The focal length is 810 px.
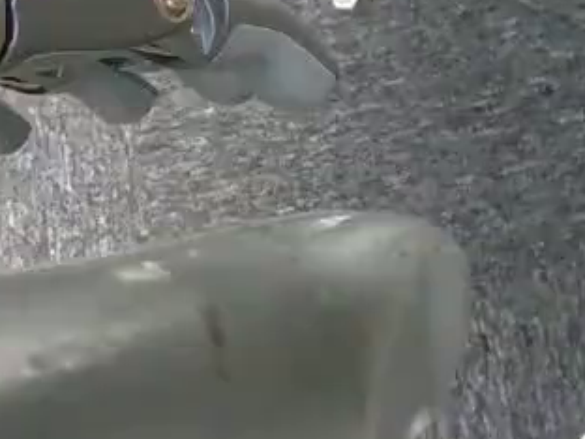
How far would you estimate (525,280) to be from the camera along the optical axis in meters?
0.706

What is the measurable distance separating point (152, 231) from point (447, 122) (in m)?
0.273

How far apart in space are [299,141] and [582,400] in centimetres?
31.3

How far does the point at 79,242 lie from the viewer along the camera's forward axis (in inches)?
29.15

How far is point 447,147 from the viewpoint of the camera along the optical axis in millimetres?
744

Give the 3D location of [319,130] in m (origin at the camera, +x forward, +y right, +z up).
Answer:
(0.758, 0.020, 0.079)

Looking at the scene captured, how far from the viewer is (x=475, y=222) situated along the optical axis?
72.3 centimetres

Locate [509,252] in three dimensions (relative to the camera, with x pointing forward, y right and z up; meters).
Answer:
(0.714, 0.171, -0.029)

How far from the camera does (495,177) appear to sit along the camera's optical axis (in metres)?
0.735

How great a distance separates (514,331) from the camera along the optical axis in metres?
0.693

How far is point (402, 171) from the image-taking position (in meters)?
0.740

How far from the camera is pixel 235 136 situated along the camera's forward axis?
29.99 inches

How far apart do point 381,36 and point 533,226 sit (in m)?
0.216

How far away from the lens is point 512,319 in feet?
2.285

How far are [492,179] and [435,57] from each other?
0.123 meters

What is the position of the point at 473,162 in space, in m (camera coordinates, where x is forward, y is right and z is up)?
(0.739, 0.147, 0.047)

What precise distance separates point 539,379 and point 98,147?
17.10 inches

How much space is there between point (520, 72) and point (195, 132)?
284mm
